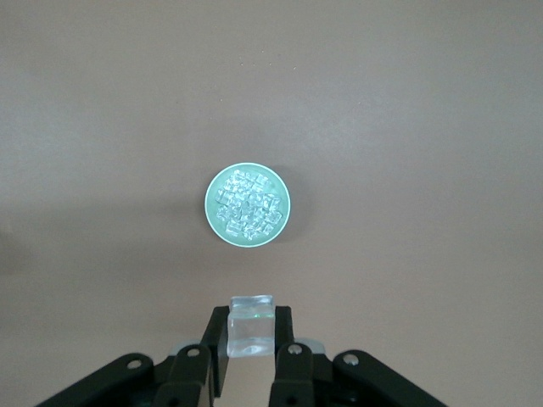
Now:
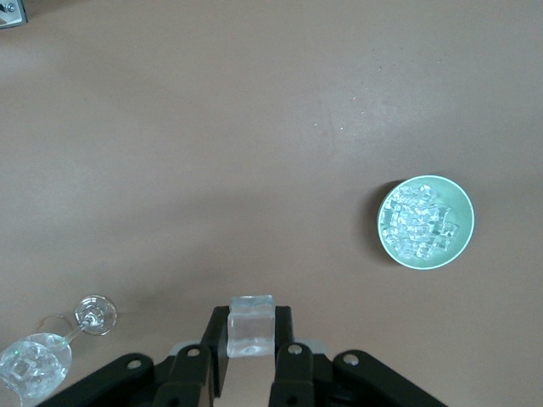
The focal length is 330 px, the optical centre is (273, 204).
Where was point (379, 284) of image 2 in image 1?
[214, 256]
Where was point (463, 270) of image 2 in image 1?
[290, 258]
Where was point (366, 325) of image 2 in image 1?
[198, 291]
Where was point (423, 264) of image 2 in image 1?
[246, 243]
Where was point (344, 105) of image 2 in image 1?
[205, 90]
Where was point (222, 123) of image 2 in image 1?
[96, 84]
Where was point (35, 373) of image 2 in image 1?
out of view
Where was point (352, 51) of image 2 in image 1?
[219, 43]
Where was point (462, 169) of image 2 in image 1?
[301, 167]
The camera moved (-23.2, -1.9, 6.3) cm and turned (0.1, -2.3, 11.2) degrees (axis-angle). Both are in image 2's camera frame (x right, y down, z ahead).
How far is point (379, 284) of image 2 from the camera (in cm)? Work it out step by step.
In image 1: (214, 256)
Lens distortion: small
Without the rotation = (214, 256) rotated by (-0.1, 2.3, -11.2) degrees = (239, 265)
Disparity in x = 239 - 379 = -140 px
Pixels from centre = 239 - 273 = -34 px
Depth = (focal length * move right - pixels from centre * move ahead) / disparity = (330 * (-23.2) - (-34) * 6.3) / (-140) = (-7656 - (-214.2)) / (-140) = -7441.8 / (-140) = 53.2 cm
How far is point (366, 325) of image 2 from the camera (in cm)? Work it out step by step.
In image 1: (198, 291)
Lens distortion: small
Without the rotation = (198, 291) rotated by (-0.1, 2.3, -11.2) degrees = (230, 303)
Disparity in x = 230 - 366 = -136 px
Pixels from centre = 230 - 273 = -43 px
Depth = (focal length * move right - pixels from centre * move ahead) / disparity = (330 * (-23.2) - (-43) * 6.3) / (-136) = (-7656 - (-270.9)) / (-136) = -7385.1 / (-136) = 54.3 cm
